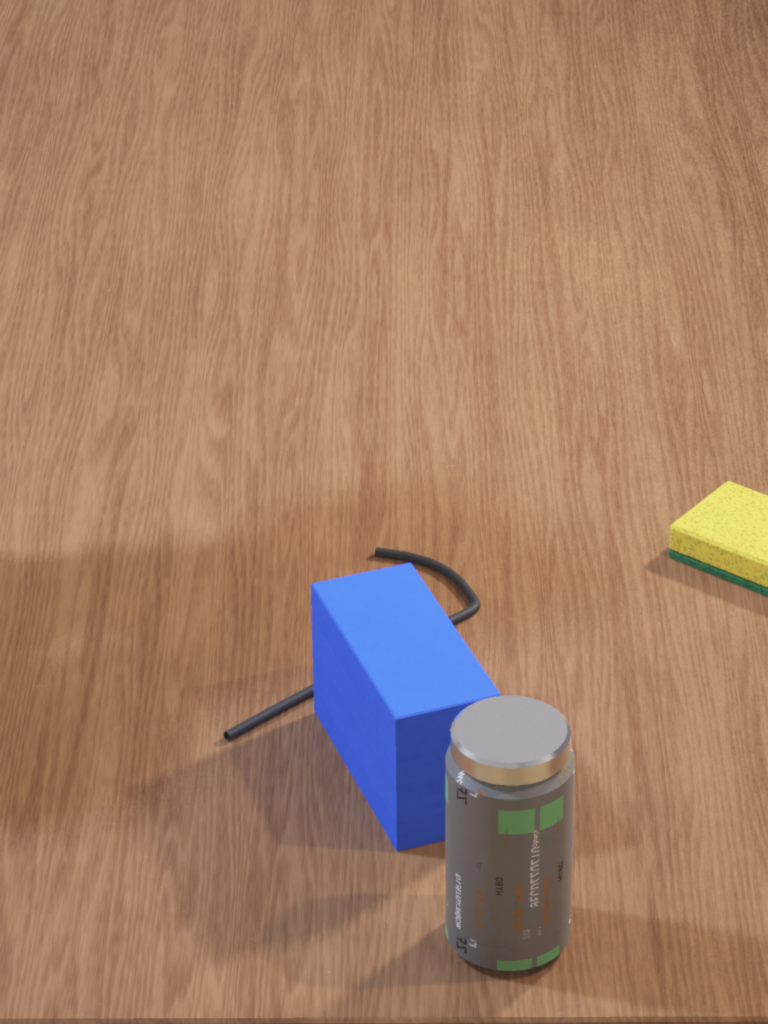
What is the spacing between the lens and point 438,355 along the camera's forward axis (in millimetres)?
2189

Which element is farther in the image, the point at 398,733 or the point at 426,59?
the point at 426,59

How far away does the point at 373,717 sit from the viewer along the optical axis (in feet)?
5.591

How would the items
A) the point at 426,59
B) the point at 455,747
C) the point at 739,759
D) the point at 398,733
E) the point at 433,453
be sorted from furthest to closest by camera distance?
the point at 426,59
the point at 433,453
the point at 739,759
the point at 398,733
the point at 455,747

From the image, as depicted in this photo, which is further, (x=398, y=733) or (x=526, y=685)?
(x=526, y=685)

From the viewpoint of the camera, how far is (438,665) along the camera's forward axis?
1704 mm

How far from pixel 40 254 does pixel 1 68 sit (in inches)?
13.78

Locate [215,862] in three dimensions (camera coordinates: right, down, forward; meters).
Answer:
(-0.094, 0.197, 1.708)

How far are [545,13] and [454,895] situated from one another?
1.272m

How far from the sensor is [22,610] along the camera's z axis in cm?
192.1

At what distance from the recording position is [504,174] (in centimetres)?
243.4

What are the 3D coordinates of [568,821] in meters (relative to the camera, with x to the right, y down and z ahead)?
(0.096, 0.161, 1.588)

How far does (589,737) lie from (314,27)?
1060 millimetres

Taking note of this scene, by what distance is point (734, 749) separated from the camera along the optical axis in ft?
5.875

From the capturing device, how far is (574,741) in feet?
5.902

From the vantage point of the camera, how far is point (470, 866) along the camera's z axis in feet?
5.218

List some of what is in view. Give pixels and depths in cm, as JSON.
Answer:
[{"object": "block", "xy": [392, 693], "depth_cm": 168.2}]

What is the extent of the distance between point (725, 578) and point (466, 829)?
0.418 m
